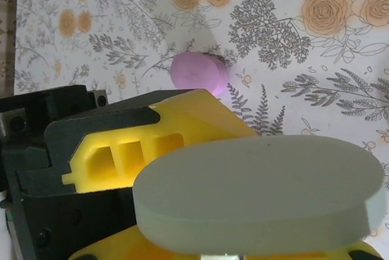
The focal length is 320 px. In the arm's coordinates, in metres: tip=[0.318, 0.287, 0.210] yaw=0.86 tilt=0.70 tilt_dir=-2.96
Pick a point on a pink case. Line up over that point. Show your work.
Pink case: pixel (199, 72)
Going straight down, the gripper lands at: (351, 133)
Gap right in the picture: about -0.129 m
Gap up in the picture: about 0.054 m
Picture right, in the arm's axes = (cos(yaw), sin(yaw)) = (cos(0.86), sin(0.86)) = (0.652, 0.758)
Picture up, in the arm's axes = (-sin(yaw), cos(yaw)) = (-0.758, 0.652)
Move = gap right * picture right + gap up * picture up = -0.129 * (0.652, 0.758) + 0.054 * (-0.758, 0.652) = (-0.125, -0.063) m
Goal = tip + move = (0.318, 0.287) + (-0.125, -0.063) = (0.193, 0.224) m
Length of the move = sqrt((-0.125)^2 + (-0.063)^2) = 0.140 m
Lined up before the move (within 0.02 m)? 0.140 >= 0.02, so no
